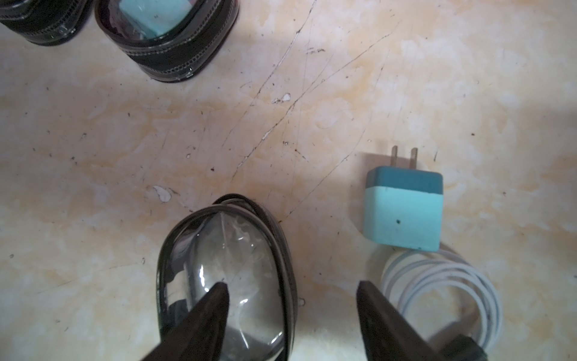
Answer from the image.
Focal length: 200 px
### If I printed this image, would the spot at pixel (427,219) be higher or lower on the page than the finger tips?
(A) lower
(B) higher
B

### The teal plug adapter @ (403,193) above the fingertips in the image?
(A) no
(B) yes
B

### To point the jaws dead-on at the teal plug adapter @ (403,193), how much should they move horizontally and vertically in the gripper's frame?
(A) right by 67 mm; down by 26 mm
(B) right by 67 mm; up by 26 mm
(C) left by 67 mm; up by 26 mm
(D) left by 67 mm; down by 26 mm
B

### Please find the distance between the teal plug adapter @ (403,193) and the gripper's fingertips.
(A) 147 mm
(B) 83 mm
B

